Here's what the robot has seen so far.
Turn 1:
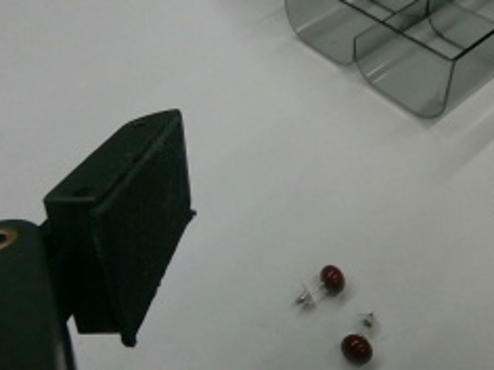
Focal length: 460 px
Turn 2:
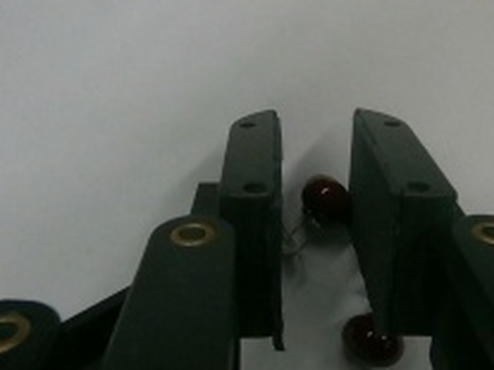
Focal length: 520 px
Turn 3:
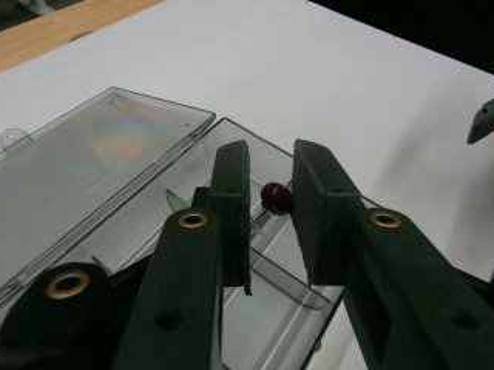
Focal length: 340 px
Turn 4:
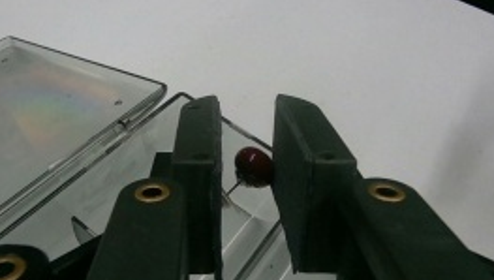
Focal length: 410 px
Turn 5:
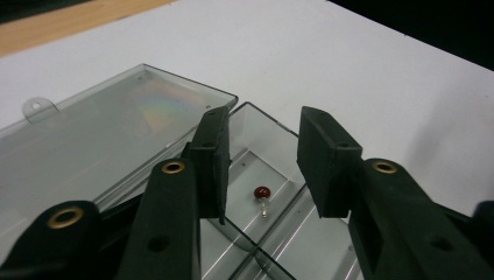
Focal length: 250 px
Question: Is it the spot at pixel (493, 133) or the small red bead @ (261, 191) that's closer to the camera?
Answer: That would be the small red bead @ (261, 191).

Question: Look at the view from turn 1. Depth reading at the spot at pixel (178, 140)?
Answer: I'd say 10.3 centimeters.

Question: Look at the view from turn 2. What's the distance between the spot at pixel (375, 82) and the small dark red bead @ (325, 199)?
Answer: About 3.8 centimeters, straight-line.

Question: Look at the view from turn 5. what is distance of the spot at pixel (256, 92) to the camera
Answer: It's 24.5 centimeters away.

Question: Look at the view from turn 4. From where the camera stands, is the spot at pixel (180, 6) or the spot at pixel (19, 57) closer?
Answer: The nearer one is the spot at pixel (19, 57).

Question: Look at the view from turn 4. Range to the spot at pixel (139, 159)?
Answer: Around 16.5 centimeters.

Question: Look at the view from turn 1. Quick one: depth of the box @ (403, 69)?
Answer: I'd say 21.4 centimeters.

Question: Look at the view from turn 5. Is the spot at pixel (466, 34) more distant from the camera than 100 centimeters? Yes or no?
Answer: No.

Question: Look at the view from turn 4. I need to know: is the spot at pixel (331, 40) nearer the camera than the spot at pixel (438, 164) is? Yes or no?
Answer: No.

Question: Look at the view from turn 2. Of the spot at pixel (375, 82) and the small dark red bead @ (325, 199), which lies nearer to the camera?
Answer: the small dark red bead @ (325, 199)

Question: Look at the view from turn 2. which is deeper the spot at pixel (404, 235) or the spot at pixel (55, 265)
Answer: The more distant is the spot at pixel (55, 265).

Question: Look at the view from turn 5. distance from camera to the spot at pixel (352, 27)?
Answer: Looks like 34.4 centimeters.

